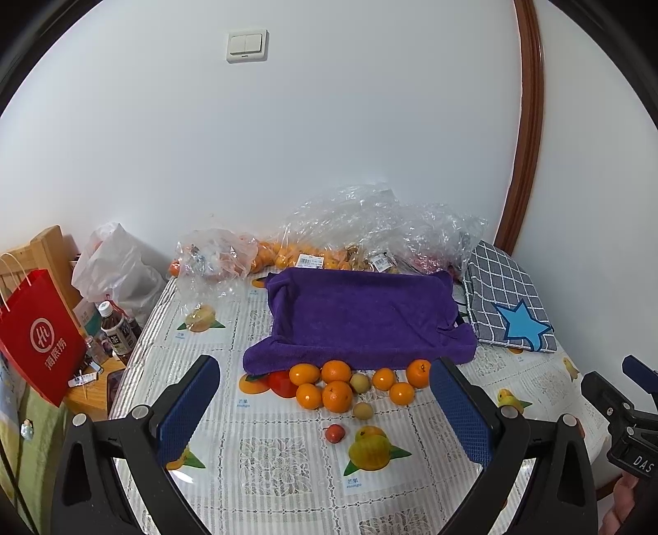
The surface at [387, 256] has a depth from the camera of 565 millimetres.
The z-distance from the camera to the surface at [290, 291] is 468 millimetres.
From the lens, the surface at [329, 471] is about 232 millimetres away.
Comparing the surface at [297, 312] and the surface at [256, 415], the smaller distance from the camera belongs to the surface at [256, 415].
